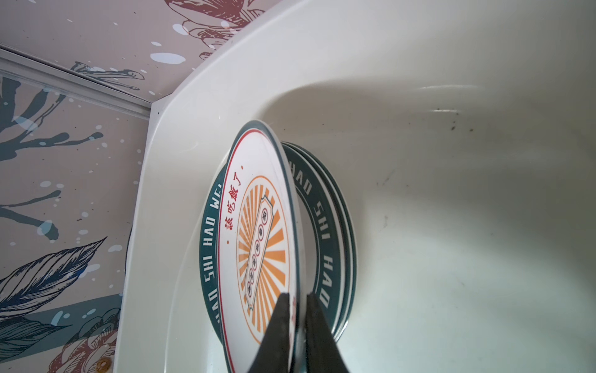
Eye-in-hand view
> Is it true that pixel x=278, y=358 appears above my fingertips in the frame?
no
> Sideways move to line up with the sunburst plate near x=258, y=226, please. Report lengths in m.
left 0.026
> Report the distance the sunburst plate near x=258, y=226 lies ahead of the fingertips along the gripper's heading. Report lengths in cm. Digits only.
6.1
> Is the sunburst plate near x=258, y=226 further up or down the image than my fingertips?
up
